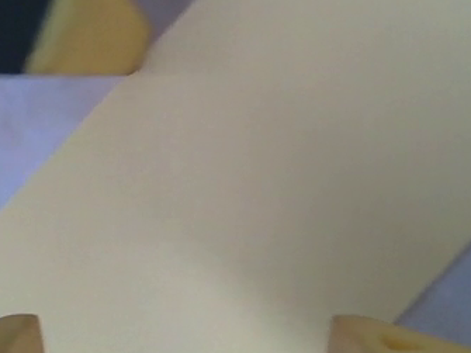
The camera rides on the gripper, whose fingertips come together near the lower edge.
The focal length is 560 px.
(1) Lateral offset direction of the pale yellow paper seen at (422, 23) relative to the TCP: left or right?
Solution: right
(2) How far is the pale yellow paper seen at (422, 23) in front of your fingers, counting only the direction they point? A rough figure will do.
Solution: approx. 8 centimeters
